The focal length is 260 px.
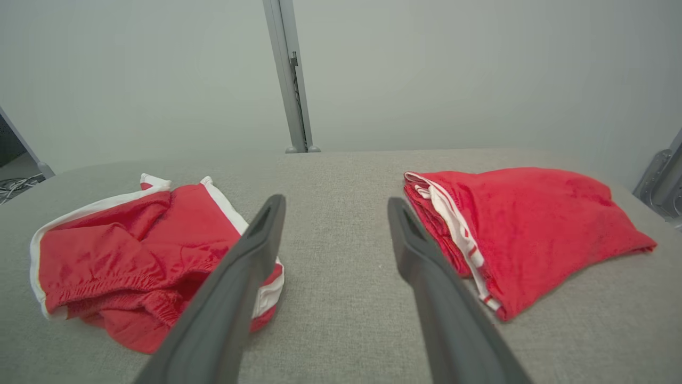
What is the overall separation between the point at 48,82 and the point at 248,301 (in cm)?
115.0

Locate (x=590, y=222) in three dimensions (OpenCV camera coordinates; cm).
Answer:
(24.6, 3.3, 24.5)

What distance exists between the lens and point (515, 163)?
40.1cm

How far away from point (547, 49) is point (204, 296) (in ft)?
2.549

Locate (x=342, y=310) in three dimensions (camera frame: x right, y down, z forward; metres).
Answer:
(0.004, 0.102, 0.219)

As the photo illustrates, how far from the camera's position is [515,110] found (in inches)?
25.29

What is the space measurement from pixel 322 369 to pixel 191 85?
0.772 metres

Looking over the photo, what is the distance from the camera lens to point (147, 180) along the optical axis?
15.21 inches

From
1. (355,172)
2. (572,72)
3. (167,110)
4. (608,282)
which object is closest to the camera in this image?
(608,282)

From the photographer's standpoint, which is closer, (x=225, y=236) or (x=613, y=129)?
(x=225, y=236)

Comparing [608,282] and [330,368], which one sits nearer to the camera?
[330,368]

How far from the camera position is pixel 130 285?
0.209 metres

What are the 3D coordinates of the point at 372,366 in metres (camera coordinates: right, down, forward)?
(0.025, 0.128, 0.186)

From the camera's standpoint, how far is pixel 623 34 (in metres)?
0.518

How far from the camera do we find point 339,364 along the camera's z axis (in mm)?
189

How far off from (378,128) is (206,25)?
0.492 meters

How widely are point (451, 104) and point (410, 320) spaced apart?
0.597 metres

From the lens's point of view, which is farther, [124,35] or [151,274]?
[124,35]

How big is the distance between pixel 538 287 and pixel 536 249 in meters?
0.039

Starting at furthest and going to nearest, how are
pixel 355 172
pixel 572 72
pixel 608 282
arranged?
pixel 572 72 → pixel 355 172 → pixel 608 282

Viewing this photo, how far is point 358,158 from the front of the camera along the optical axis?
44.9cm

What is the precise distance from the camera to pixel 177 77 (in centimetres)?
70.1

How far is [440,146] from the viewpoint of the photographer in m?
0.724
